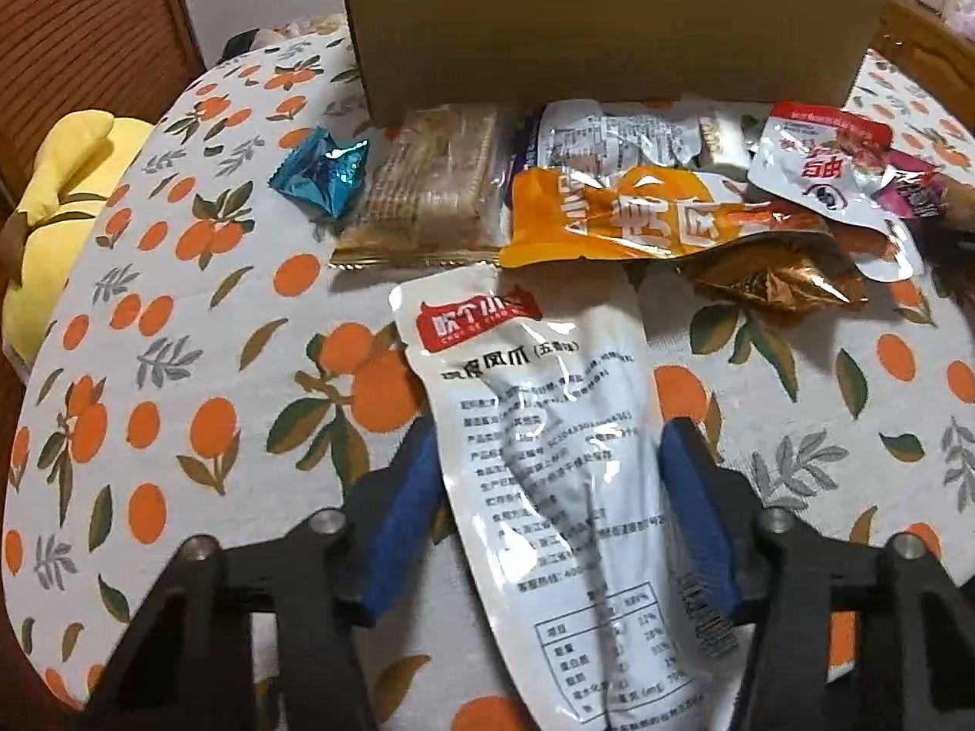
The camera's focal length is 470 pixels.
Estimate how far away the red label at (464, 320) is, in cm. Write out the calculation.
Real span ≈ 3.8 cm
Edge pixels: (417, 330), (538, 306)
Span in pixels = √((538 - 417)² + (330 - 306)²) = 123 px
Distance = focal length · real span / span in pixels = 470 · 3.8 / 123 = 14.5 cm
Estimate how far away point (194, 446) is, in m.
0.118
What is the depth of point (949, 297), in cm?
16.9
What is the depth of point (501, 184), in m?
0.183
